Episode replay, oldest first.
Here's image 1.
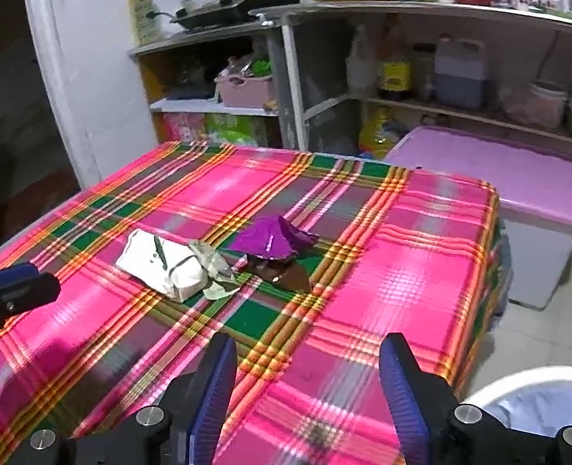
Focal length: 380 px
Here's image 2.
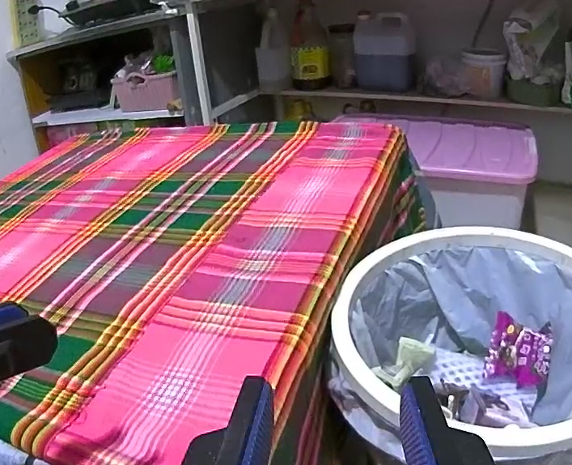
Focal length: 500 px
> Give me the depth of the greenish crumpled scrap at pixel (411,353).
around 0.399 m
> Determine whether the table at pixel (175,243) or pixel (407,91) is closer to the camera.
the table at pixel (175,243)
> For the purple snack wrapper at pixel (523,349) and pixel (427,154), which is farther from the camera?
pixel (427,154)
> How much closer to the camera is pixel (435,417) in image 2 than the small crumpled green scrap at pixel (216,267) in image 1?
0.241 m
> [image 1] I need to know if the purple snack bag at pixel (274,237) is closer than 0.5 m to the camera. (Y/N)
Y
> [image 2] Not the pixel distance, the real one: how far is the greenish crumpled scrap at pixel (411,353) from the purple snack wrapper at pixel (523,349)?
around 0.099 m
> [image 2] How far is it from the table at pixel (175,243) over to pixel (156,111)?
around 0.962 m
